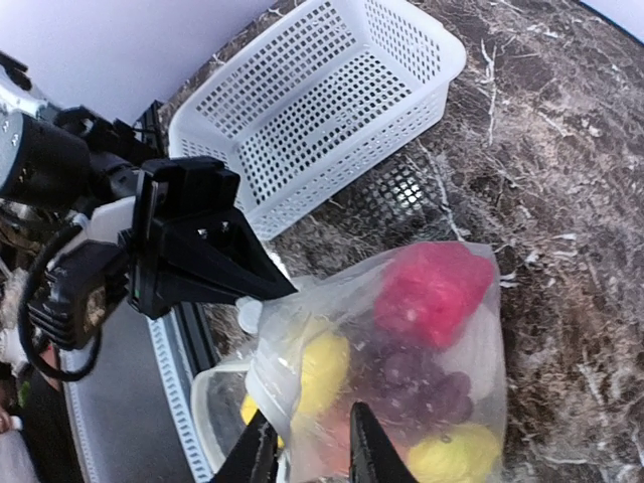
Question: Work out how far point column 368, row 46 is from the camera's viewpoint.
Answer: I'd estimate 44.3 cm.

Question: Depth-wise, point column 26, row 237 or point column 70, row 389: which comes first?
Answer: I'd say point column 70, row 389.

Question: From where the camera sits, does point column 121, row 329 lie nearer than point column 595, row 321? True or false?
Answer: false

